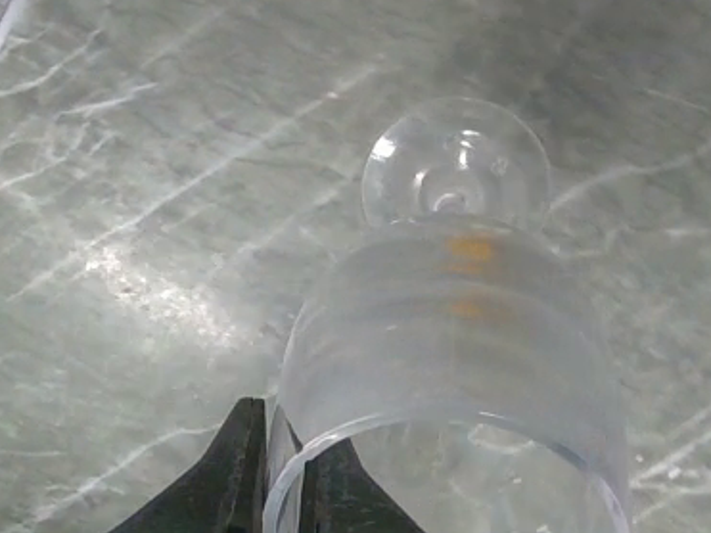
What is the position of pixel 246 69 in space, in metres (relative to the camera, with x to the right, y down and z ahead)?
(-0.046, -0.081, 0.318)

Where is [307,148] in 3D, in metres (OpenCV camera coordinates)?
(-0.021, -0.050, 0.326)

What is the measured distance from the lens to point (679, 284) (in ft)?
1.125

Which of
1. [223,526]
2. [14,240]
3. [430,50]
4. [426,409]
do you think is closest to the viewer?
[223,526]

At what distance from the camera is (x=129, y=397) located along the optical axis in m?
0.359

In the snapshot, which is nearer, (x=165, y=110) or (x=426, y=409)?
(x=426, y=409)

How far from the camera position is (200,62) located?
0.317 metres

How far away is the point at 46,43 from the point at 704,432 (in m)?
0.348

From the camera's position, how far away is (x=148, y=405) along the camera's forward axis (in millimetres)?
360

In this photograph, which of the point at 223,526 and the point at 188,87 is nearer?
the point at 223,526

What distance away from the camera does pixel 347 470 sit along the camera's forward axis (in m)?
0.104

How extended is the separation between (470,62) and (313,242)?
10.0cm

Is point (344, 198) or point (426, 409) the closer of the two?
point (426, 409)

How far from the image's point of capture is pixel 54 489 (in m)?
0.374

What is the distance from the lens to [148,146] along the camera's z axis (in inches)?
12.83

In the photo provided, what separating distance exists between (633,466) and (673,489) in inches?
1.00

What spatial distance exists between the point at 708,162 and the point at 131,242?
10.00 inches

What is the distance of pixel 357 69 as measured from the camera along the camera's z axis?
31.8 cm

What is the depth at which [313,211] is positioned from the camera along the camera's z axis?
1.096 feet

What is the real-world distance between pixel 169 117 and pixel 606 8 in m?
0.184

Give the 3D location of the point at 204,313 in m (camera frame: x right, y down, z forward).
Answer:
(-0.071, 0.022, 0.347)

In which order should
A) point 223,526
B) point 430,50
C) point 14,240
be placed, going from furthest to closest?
point 14,240 → point 430,50 → point 223,526

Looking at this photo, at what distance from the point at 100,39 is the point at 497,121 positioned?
0.168m
